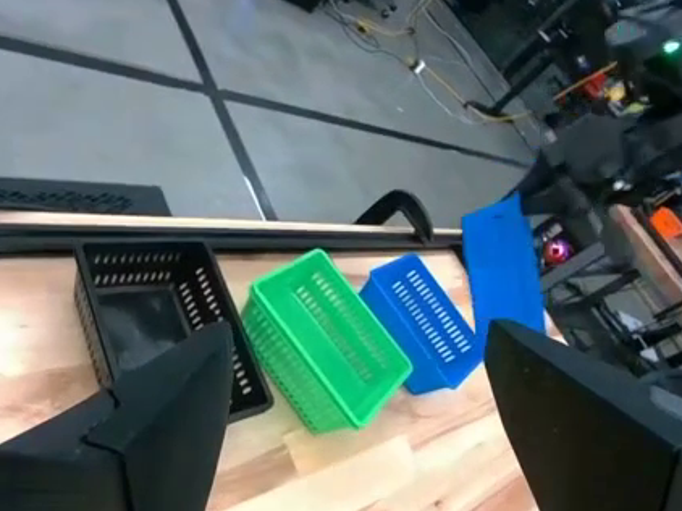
Looking at this photo's reflection in a mirror, which side of the picture is the black basket at (151, 291) on, right or left? -> right
To set a cup down as far from the black basket at (151, 291) as possible, which side of the image should it go on, left or right? -> right
